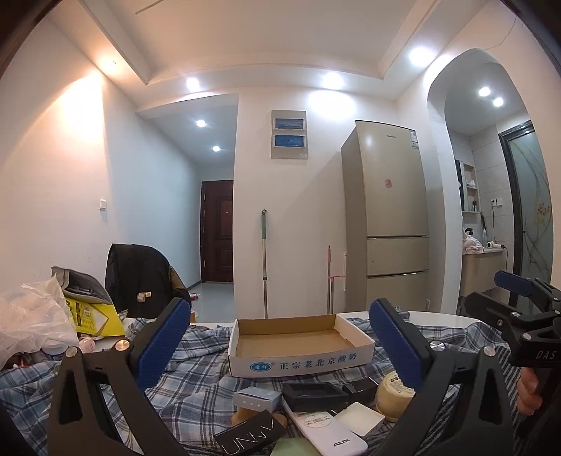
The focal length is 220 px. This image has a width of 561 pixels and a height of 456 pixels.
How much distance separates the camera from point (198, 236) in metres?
4.361

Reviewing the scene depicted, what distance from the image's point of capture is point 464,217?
1713 mm

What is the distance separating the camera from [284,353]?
37.2 centimetres

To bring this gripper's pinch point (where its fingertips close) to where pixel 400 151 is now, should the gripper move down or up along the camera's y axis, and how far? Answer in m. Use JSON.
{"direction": "up", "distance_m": 0.646}

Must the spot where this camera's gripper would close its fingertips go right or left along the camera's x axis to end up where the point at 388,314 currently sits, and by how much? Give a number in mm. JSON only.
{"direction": "right", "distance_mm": 50}

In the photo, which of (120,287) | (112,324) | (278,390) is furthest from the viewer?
(120,287)

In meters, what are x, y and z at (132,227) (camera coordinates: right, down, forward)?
(-1.670, -0.105, 2.009)

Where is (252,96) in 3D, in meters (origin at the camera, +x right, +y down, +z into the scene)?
(-0.276, -1.392, 1.797)

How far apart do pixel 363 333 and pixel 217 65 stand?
85.99 inches

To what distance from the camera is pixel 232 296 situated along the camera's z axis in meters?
3.483

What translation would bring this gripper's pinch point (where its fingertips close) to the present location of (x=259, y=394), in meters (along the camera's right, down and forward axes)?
(-0.025, 0.153, 0.076)

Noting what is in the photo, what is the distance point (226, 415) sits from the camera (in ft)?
0.657

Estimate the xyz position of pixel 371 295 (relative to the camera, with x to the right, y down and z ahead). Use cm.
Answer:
(59.6, 38.6, 128.7)

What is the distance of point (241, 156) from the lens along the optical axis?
5.864 feet

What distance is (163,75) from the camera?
1435 mm

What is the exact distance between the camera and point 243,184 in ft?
5.846

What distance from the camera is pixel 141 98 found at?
163.6cm

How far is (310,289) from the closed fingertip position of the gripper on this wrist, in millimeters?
1690

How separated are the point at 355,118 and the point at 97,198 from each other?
101.18 inches

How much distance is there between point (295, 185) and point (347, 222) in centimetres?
53.7

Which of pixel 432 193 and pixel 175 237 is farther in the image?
pixel 175 237

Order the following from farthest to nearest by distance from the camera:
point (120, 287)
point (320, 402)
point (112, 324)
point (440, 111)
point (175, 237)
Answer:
point (175, 237)
point (440, 111)
point (120, 287)
point (112, 324)
point (320, 402)

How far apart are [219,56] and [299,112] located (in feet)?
3.213

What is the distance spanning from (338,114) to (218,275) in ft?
12.332

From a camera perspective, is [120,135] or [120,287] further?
[120,135]

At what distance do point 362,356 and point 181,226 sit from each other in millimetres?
3710

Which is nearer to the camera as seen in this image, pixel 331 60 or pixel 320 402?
pixel 320 402
